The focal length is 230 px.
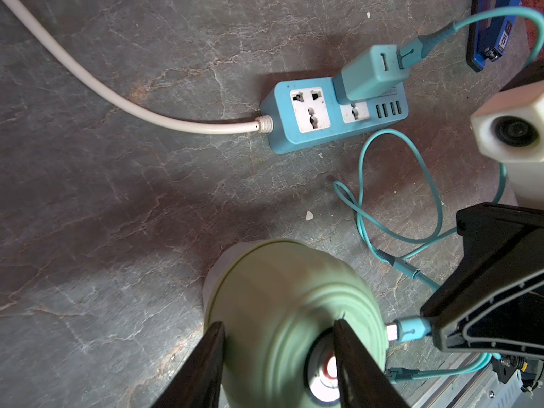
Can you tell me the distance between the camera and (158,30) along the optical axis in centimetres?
17.9

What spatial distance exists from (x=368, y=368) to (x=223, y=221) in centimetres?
14.6

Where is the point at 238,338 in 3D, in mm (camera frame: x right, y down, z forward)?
(-13, 51, 94)

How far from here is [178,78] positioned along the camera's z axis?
0.183 m

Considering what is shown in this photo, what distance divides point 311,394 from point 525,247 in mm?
133

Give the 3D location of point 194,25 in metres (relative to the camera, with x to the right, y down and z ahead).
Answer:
(-0.063, -0.138, 0.190)

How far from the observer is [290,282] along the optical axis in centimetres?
9.6

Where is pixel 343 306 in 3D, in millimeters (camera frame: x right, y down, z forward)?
(30, 41, 96)

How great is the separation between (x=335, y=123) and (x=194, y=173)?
5.09 inches

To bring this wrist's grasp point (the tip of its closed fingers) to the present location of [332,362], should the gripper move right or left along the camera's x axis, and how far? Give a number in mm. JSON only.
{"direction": "right", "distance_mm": 21}

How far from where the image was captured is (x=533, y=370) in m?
0.378

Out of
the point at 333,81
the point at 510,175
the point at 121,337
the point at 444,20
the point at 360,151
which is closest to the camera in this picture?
the point at 510,175

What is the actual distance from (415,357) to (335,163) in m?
0.246

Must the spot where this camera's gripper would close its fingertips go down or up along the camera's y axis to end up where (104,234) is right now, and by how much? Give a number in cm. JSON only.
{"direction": "up", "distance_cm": 3.0}

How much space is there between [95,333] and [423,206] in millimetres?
353

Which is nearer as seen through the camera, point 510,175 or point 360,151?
point 510,175

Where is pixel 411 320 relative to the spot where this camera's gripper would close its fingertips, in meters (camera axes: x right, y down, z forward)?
(0.069, 0.007, 0.022)

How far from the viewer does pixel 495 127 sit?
119mm

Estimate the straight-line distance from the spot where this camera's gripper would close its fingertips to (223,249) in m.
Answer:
0.106

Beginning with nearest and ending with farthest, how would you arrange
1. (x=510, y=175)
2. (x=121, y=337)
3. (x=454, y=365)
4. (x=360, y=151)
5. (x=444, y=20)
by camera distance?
1. (x=510, y=175)
2. (x=121, y=337)
3. (x=360, y=151)
4. (x=454, y=365)
5. (x=444, y=20)

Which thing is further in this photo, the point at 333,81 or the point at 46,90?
the point at 333,81

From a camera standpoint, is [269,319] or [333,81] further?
[333,81]

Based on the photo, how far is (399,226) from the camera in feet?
0.904

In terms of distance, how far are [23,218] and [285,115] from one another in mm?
183

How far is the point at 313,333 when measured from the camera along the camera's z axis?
8.9 centimetres

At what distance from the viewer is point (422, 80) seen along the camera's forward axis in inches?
12.06

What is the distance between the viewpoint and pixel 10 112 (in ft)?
0.474
